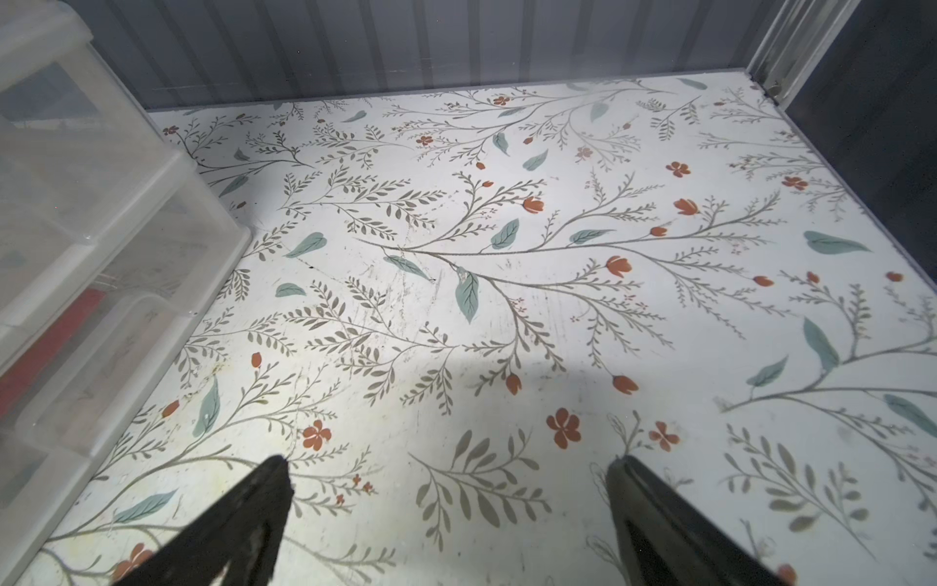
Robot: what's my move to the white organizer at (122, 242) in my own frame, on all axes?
18 cm to the left / 3 cm up / 10 cm forward.

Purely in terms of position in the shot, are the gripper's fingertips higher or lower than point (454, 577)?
Higher.

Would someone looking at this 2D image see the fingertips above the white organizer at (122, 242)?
No.

